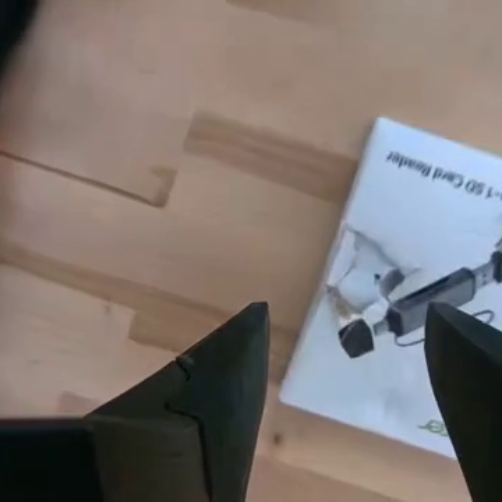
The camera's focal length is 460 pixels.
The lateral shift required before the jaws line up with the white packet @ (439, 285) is 4.0 centimetres to the right.
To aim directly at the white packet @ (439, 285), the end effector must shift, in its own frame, down.
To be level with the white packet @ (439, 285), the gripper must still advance 6.9 centimetres.
